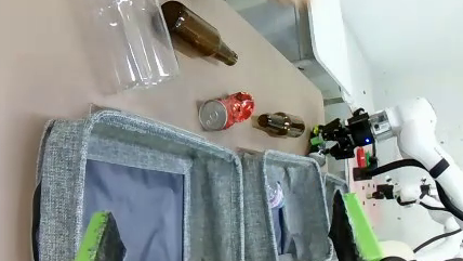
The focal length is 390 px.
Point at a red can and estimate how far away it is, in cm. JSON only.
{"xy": [220, 114], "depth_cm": 61.3}
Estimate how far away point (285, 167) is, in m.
0.839
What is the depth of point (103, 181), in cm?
43.4
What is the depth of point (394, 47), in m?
2.917
